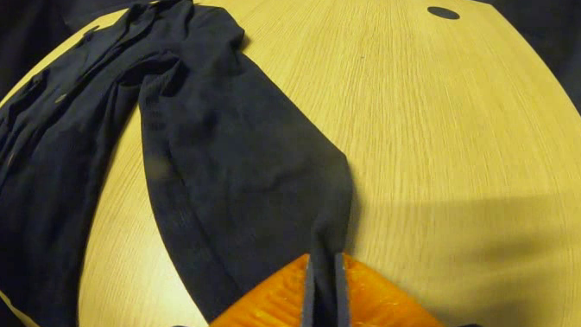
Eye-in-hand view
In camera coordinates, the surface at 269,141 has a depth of 0.211 m.
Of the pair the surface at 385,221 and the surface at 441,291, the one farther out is the surface at 385,221.
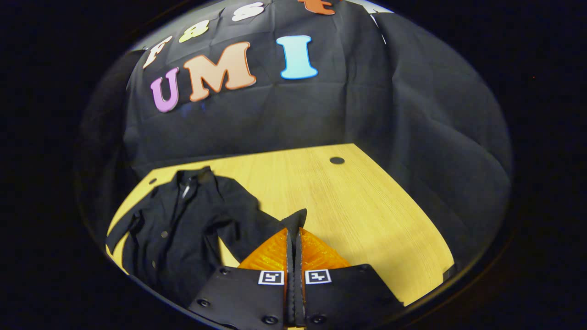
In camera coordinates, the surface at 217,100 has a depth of 0.592 m.
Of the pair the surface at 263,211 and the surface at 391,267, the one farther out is the surface at 263,211.
